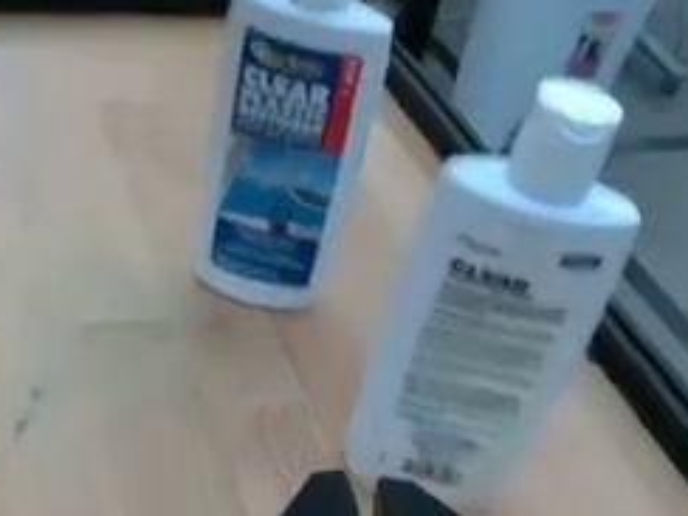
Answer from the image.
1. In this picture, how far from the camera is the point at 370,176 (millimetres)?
About 571 mm from the camera.
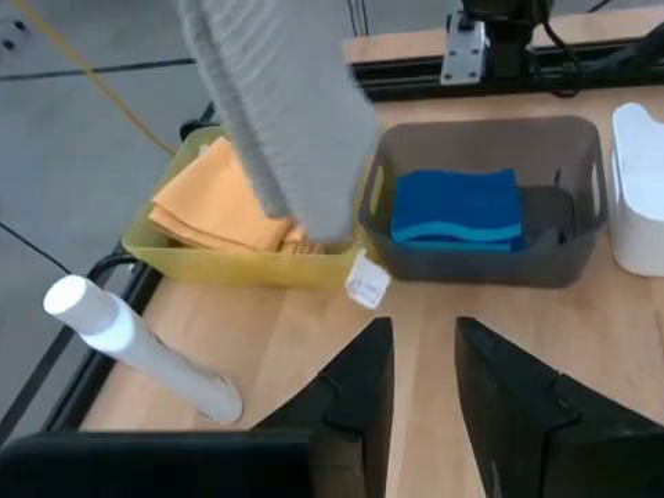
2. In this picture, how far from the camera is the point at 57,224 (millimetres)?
About 2227 mm from the camera.
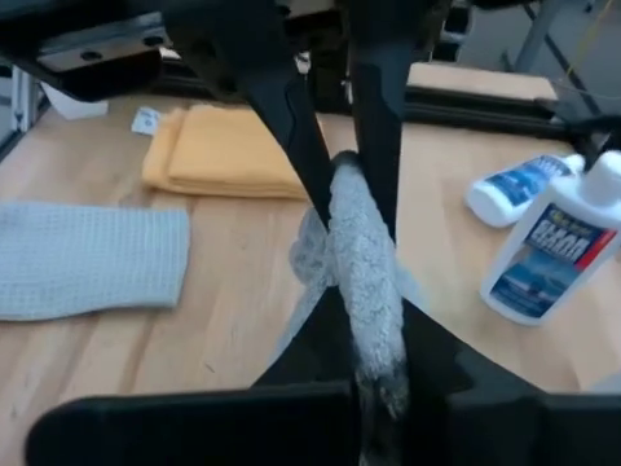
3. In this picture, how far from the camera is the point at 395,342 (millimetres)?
About 78 mm from the camera.
